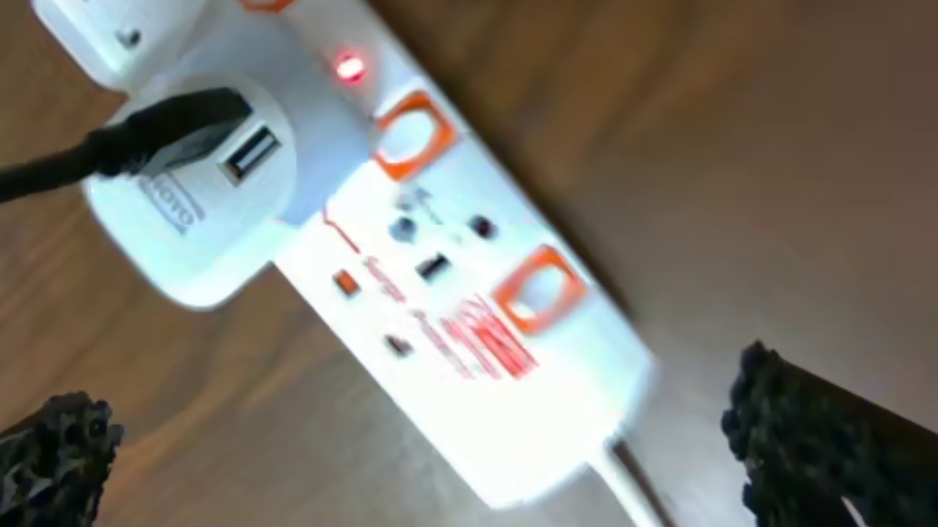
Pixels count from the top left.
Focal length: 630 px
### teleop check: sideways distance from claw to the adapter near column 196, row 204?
left: 1.8 inches

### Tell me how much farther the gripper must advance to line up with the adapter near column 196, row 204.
2.2 inches

